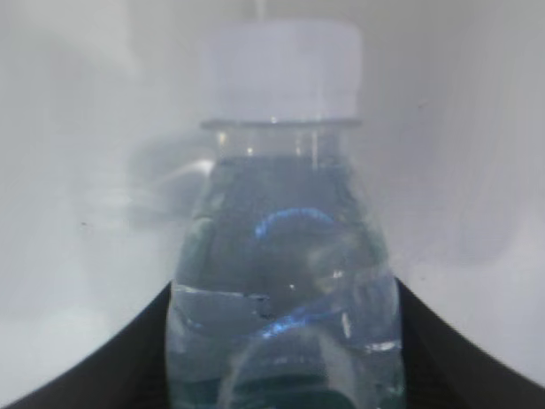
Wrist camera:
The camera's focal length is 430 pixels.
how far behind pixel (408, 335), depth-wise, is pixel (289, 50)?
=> Approx. 45 mm
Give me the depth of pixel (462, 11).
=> Approx. 143 mm
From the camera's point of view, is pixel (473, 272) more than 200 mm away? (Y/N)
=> N
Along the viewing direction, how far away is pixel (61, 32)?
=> Approx. 134 mm
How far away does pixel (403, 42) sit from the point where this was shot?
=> Approx. 143 mm
